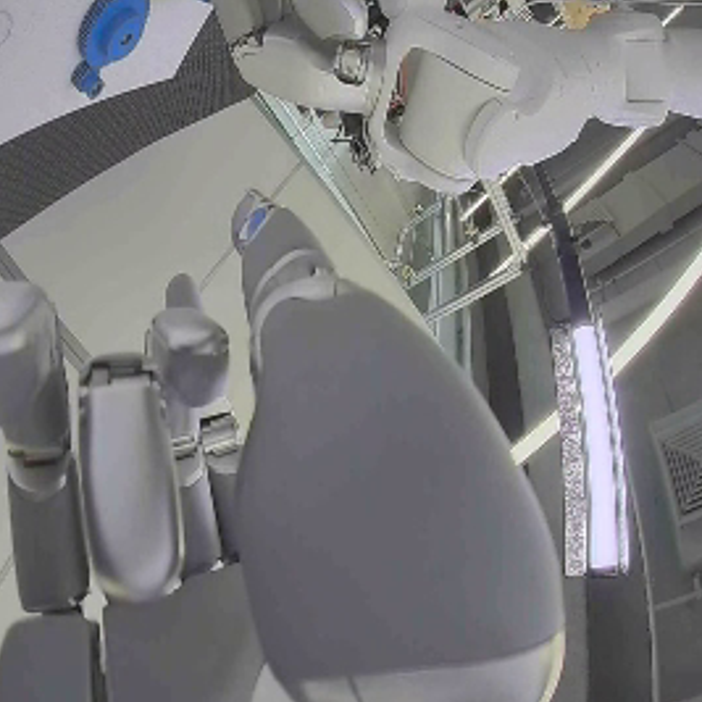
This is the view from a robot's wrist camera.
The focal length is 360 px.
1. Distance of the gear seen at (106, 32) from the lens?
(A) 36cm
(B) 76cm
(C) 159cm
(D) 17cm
D
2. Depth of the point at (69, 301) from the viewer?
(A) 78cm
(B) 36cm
A
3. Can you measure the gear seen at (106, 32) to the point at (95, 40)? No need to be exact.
1cm
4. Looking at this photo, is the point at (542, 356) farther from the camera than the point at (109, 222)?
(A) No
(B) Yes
B
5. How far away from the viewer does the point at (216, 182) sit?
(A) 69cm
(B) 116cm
B
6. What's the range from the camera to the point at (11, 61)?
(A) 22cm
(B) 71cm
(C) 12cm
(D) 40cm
C
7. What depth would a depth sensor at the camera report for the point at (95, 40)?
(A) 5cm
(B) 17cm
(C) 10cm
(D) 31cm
B
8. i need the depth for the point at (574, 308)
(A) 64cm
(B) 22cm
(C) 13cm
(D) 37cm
A
